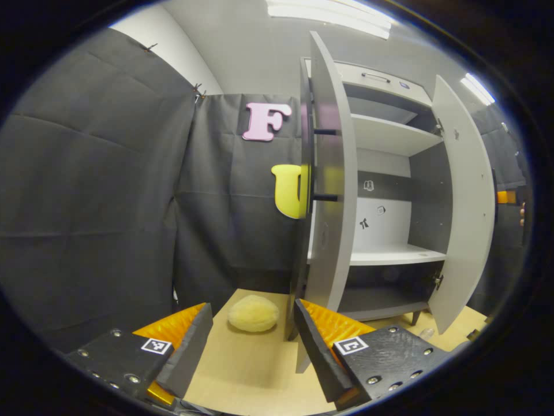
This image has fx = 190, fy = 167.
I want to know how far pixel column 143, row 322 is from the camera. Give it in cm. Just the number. 52.2
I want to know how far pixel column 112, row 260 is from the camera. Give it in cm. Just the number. 46.3
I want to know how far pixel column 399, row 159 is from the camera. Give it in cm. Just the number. 70.6
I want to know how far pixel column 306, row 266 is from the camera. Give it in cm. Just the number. 44.6
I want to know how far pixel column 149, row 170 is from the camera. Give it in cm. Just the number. 68.1
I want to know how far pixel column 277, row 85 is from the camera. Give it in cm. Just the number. 227.6
